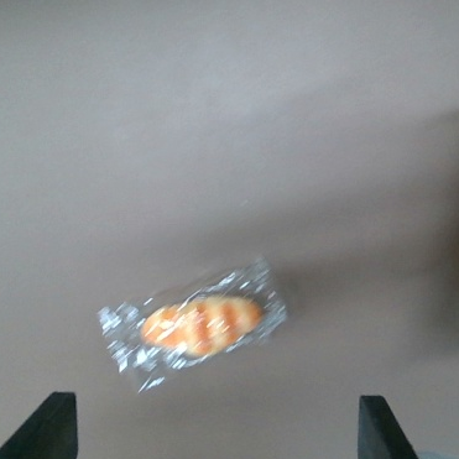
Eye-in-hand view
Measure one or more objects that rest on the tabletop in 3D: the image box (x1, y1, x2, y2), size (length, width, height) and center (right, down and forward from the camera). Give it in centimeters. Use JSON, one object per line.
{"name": "plastic wrapped bread", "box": [99, 260, 287, 391], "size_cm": [20.3, 9.9, 3.4], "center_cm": [-3.9, 10.8, 53.4]}

